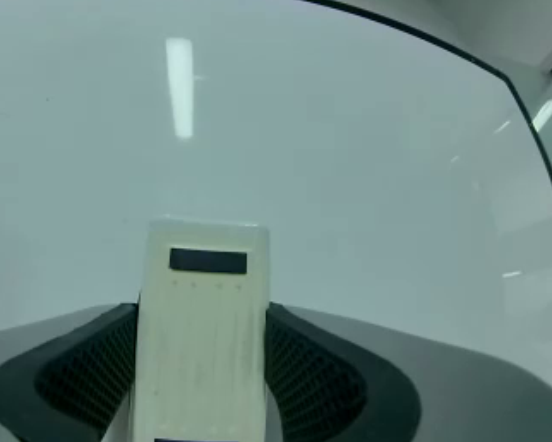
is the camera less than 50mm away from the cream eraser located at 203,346 Nope.
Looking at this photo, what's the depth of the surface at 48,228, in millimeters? Approximately 109mm.
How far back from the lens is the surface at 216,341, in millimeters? Approximately 95mm.
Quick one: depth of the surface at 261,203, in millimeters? Approximately 153mm.
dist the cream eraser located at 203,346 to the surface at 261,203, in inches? Approximately 3.4in.
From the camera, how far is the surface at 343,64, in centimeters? Approximately 22.0cm.
